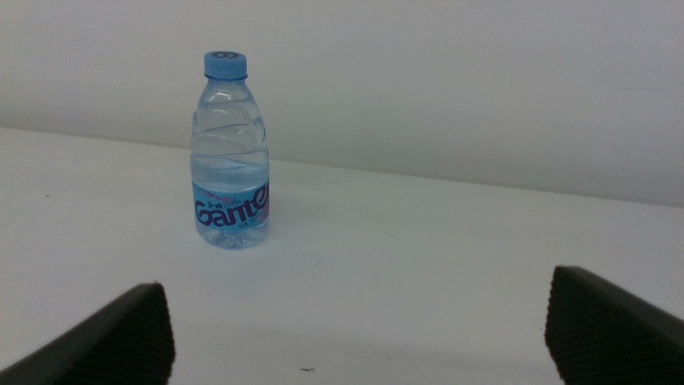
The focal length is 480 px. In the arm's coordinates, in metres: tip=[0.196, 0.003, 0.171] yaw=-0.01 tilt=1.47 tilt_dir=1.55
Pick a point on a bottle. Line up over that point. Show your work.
Bottle: pixel (229, 156)
Going straight down, the gripper lands: below the image
Error right in the image ≈ -0.089 m
Error up in the image ≈ 0.266 m
Image right, in the arm's axes = (cos(yaw), sin(yaw)) = (cos(-0.01), sin(-0.01)) = (1.000, -0.010)
Image up, in the arm's axes = (-sin(yaw), cos(yaw)) = (0.010, 1.000)
Move = error right * image right + error up * image up = -0.089 * (1.000, -0.010) + 0.266 * (0.010, 1.000) = (-0.086, 0.267) m
Goal = tip + move = (0.196, 0.003) + (-0.086, 0.267) = (0.110, 0.270) m
Distance to move = sqrt((-0.086)^2 + 0.267^2) = 0.281 m
Lined up already (within 0.02 m)? 0.281 >= 0.02, so no
